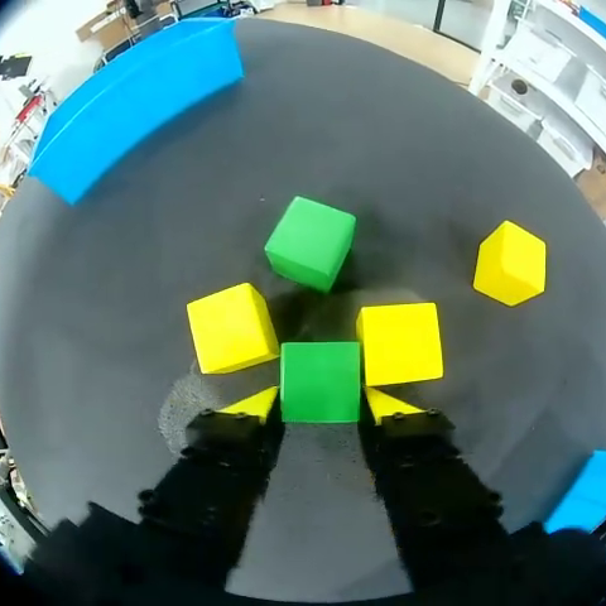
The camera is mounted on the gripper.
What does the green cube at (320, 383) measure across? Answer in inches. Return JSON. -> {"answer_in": 1}
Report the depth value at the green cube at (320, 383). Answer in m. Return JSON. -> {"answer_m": 0.09}
